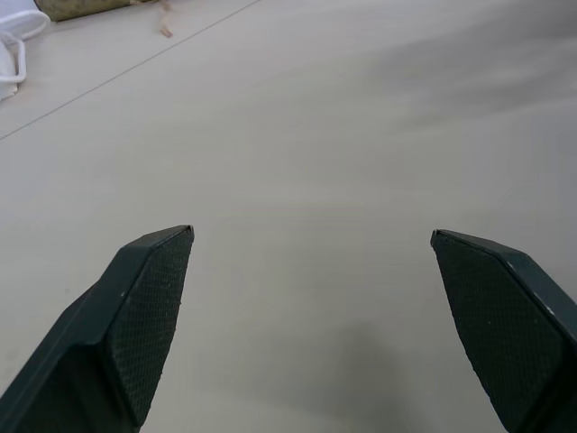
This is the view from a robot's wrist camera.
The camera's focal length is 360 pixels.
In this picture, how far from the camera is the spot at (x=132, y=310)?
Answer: 0.064 meters
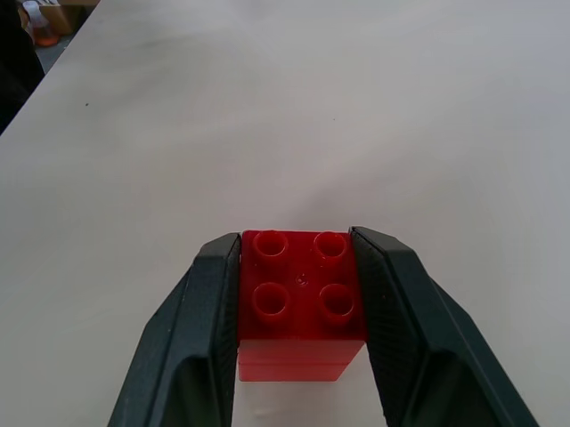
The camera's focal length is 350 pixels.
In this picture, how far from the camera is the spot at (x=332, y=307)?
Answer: 0.085 meters
